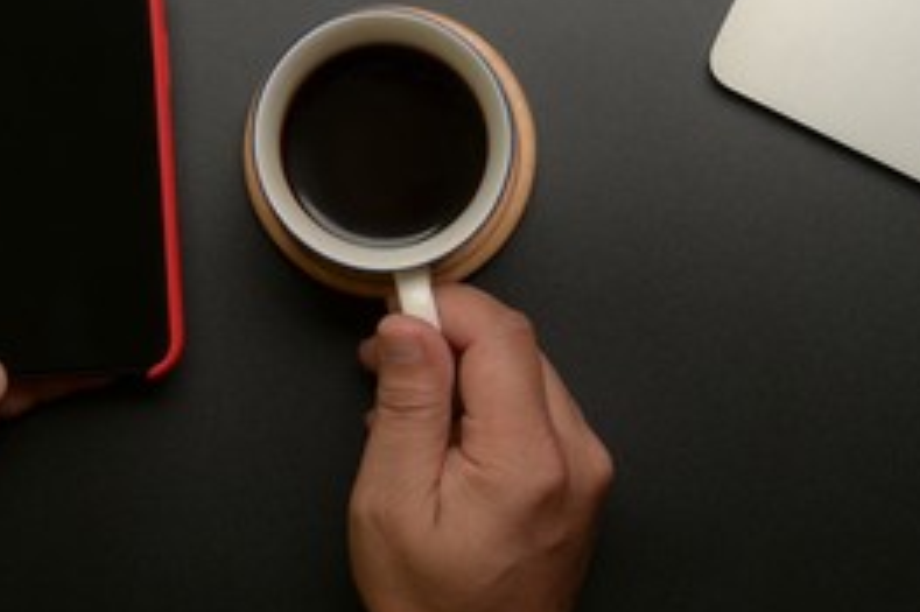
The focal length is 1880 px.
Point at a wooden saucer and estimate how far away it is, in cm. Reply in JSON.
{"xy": [460, 253], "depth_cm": 61.6}
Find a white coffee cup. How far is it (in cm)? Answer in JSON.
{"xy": [390, 155], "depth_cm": 61.1}
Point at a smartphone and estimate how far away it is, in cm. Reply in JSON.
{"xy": [54, 145], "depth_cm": 61.7}
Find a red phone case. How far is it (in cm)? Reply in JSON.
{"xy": [159, 96], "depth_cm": 61.8}
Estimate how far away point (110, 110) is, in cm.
61.8
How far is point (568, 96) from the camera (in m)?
0.640
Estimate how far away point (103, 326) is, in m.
0.618
